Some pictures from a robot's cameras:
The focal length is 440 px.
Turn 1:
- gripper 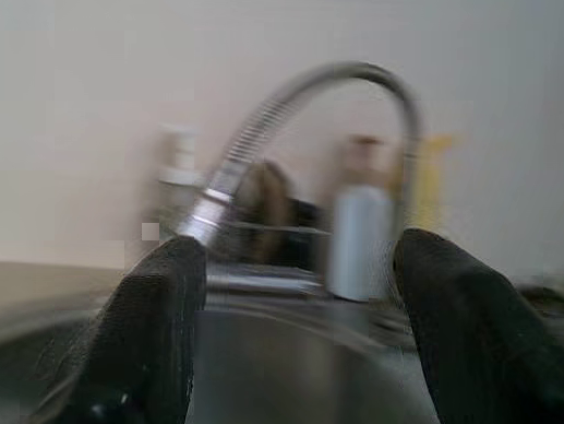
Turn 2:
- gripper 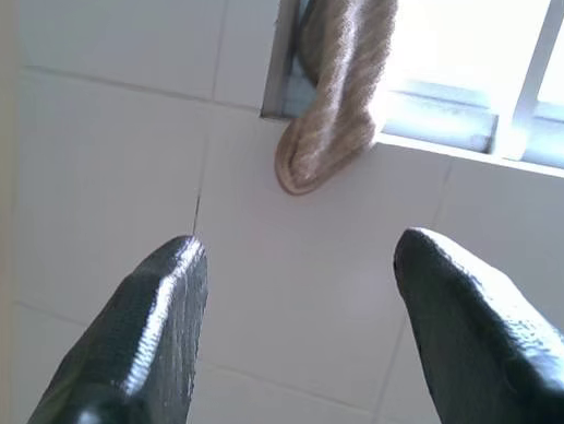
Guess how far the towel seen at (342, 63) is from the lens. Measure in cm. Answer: 33.9 centimeters
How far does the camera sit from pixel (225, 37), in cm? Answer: 35.4 centimeters
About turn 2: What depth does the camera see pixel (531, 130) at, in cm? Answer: 41.3 centimeters
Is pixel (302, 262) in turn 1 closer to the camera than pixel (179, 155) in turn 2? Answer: no
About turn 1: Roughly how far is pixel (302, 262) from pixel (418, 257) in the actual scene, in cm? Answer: 44.1 centimeters
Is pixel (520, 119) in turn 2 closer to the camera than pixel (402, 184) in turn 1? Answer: yes
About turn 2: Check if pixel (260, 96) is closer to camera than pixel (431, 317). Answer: no
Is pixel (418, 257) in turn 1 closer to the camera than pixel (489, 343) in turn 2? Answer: no
